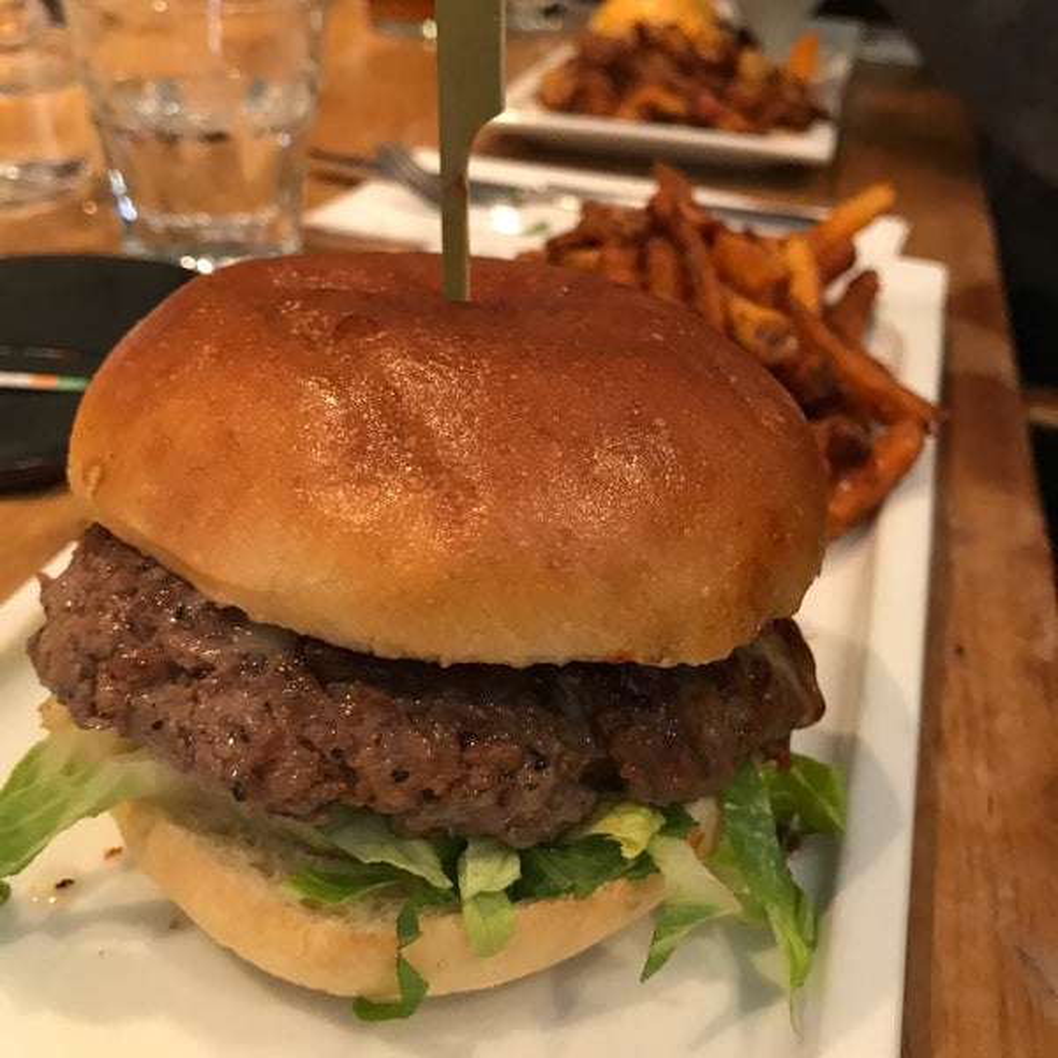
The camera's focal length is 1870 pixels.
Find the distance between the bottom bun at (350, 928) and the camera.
About 300 mm.
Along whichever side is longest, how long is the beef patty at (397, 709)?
About 124 mm.
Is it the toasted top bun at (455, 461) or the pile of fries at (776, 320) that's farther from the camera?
The pile of fries.
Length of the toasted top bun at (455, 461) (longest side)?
About 120 mm.
